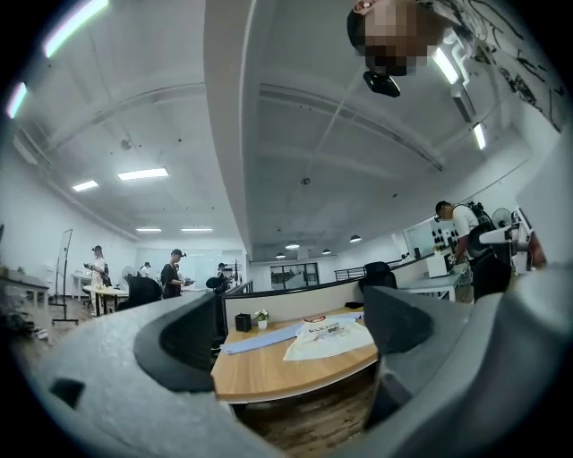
Operator: From where this photo was taken, how far away is point (x=379, y=154) in metres? A rough figure will do.
Robot: 2.8 m.
Operator: Of point (x=408, y=286) and point (x=411, y=264), which has the smaller depth?
Robot: Point (x=408, y=286).
Operator: What's the distance to point (x=372, y=275) from the camera position in metres? A rough figure will do.
Robot: 1.3 m.
